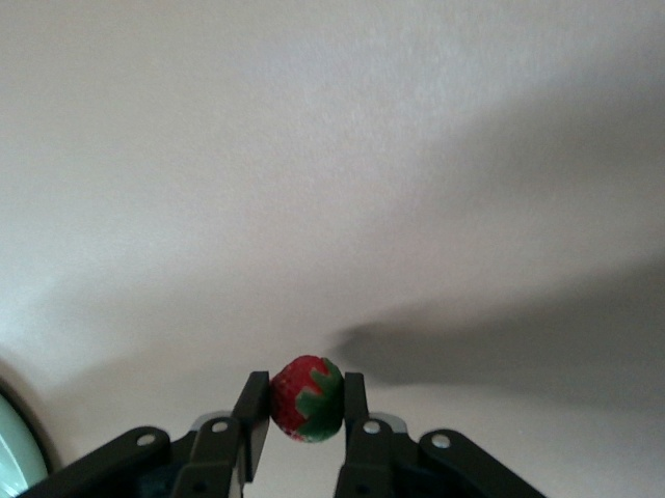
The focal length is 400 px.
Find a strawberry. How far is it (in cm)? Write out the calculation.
Location: (308, 389)
Edges: (306, 356), (306, 441)
Apparent size = 441 - 356 = 85 px
Physical size ≈ 3.0 cm
Distance = focal length × physical size / apparent size = 400 × 3.0 / 85 = 14.1 cm
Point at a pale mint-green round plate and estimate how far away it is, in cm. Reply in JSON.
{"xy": [22, 461], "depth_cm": 33.0}
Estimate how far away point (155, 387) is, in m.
0.27
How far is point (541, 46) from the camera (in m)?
0.12
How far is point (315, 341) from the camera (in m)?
0.20
